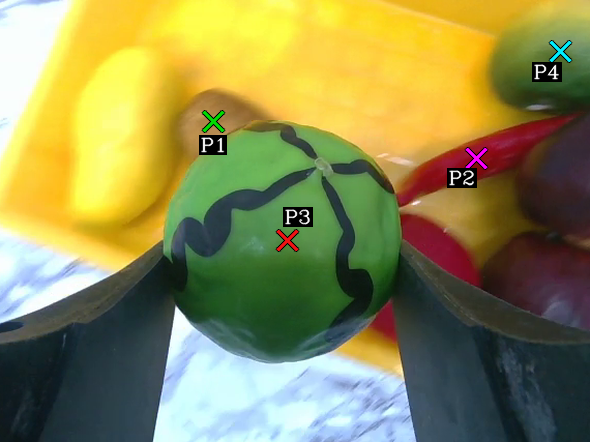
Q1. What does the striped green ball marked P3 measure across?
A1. 0.067 metres.

